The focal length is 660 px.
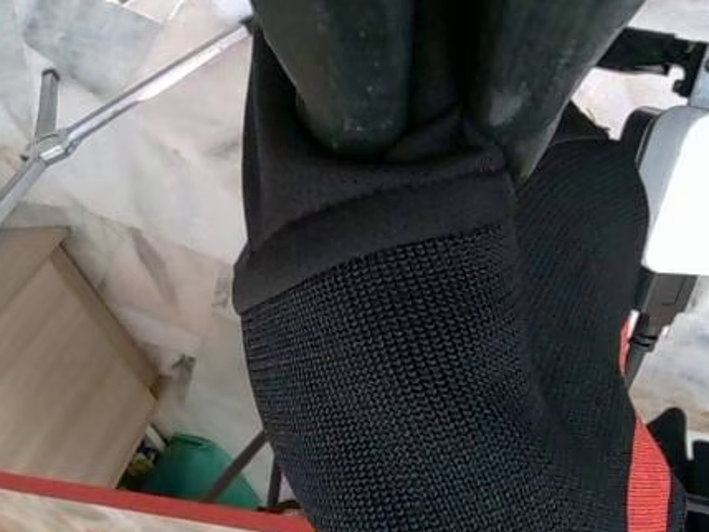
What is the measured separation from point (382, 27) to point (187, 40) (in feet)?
3.574

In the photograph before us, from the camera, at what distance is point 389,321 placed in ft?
0.257

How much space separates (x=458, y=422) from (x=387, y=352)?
0.012 meters

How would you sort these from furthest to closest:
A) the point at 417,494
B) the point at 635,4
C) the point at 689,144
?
the point at 689,144 > the point at 417,494 > the point at 635,4

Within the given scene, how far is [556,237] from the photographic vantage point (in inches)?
5.02

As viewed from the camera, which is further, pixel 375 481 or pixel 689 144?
pixel 689 144

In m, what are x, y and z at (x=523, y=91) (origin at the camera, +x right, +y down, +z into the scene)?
(0.018, -0.018, 0.068)

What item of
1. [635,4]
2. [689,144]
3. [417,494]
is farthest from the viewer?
[689,144]

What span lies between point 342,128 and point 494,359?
3.3 centimetres

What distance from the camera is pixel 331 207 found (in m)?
0.078

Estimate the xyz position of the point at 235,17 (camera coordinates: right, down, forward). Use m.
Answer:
(-0.184, -0.385, 1.010)

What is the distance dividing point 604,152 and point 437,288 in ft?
0.316

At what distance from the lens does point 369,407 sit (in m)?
0.082

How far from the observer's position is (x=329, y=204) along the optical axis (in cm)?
7.8

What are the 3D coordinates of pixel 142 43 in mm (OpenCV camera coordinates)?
(-350, -369, 1085)

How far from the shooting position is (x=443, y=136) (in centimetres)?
7.5

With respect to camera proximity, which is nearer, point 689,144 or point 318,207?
point 318,207

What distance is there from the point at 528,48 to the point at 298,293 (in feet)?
0.132

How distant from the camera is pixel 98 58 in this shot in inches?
44.42

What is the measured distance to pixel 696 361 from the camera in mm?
1167

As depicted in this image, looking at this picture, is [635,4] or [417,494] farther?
[417,494]

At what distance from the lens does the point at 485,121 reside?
0.074m
